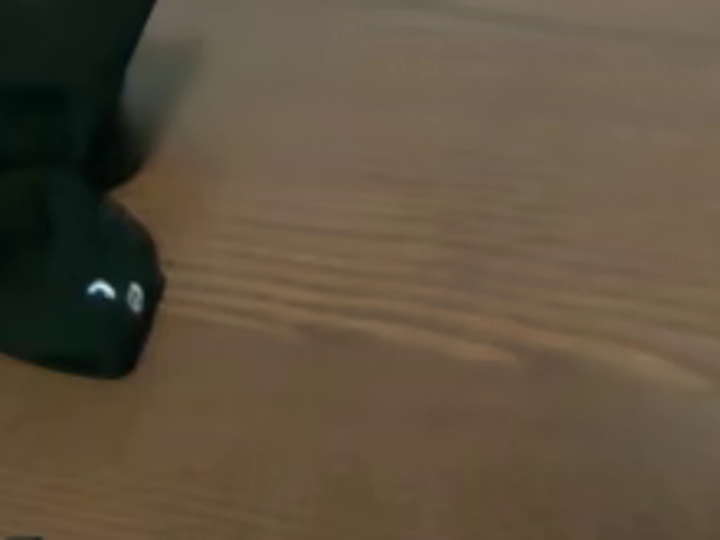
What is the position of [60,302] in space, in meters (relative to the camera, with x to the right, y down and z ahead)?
(-0.095, 0.010, 0.374)

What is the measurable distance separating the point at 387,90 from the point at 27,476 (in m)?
0.23

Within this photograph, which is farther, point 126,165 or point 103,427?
point 126,165

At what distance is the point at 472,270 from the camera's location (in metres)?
0.38

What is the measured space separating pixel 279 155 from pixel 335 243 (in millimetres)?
69

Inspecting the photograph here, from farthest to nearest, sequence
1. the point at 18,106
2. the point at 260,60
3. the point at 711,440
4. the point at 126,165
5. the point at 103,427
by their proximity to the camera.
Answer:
1. the point at 260,60
2. the point at 126,165
3. the point at 18,106
4. the point at 103,427
5. the point at 711,440

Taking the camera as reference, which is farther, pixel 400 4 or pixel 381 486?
pixel 400 4

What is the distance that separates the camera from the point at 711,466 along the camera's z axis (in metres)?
0.29

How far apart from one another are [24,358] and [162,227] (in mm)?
77

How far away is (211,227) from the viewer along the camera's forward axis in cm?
42.2

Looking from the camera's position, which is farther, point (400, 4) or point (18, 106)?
point (400, 4)

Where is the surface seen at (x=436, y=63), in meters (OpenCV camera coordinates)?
(0.037, -0.096, 0.493)

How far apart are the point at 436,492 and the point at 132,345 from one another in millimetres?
122

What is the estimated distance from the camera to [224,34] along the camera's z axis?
550 millimetres

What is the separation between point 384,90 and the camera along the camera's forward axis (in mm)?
482

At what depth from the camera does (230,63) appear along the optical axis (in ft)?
1.72

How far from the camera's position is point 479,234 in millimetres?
390

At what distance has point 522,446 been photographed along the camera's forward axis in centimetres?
31.0

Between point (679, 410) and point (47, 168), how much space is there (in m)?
0.24

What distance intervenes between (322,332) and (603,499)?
11.6 cm

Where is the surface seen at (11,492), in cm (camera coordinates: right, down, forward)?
(-9.8, 6.4, 33.7)

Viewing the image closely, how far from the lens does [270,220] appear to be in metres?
0.42

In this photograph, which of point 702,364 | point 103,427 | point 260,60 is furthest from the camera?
point 260,60
